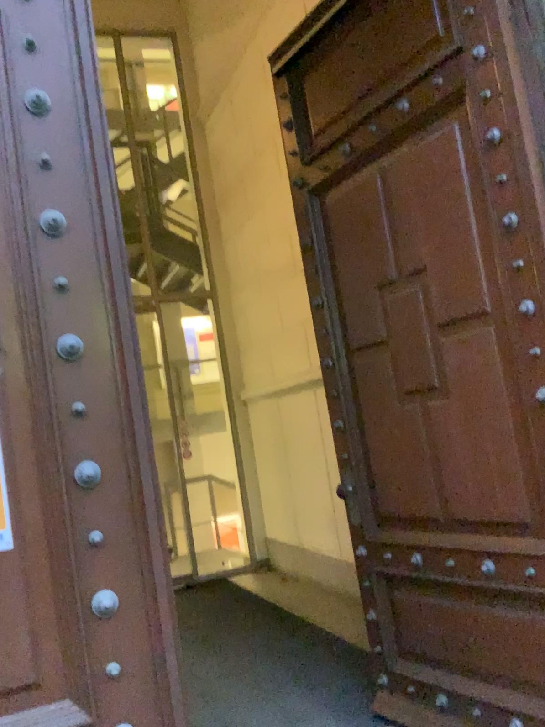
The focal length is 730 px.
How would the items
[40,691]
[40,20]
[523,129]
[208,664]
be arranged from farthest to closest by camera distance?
[208,664] > [523,129] > [40,20] > [40,691]

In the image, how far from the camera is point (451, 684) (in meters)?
3.01

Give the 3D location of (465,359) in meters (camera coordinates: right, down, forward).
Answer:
(0.74, -0.02, 2.80)

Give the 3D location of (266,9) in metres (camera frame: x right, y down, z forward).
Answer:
(-0.03, -1.80, 3.71)

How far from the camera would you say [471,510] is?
285 centimetres

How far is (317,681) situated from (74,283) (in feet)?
9.74

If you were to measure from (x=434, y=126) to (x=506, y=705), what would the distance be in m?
2.22

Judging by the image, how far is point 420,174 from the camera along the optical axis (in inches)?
114

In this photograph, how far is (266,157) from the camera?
399 centimetres

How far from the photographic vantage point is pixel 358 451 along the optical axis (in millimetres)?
3391

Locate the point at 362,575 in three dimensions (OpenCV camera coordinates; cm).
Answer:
(43, 100, 347)

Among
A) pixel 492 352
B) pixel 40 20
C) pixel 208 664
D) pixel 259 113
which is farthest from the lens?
pixel 208 664

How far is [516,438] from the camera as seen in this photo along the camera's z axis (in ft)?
8.54

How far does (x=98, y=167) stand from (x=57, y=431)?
665mm

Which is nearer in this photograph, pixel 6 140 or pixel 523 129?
pixel 6 140

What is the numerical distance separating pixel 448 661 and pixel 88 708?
183 cm

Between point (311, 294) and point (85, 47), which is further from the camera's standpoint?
point (311, 294)

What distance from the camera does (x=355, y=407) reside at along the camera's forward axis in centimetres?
341

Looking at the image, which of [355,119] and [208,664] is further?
[208,664]

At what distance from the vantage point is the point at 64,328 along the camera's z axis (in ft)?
5.75

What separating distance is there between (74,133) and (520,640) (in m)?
2.30

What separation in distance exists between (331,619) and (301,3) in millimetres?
3647

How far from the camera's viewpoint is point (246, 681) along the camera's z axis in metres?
4.09
